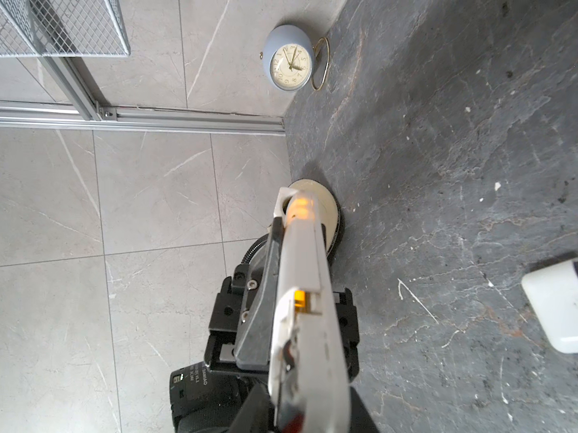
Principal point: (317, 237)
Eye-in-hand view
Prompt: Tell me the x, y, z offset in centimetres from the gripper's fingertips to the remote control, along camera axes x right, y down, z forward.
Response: [0.0, -3.2, -2.5]

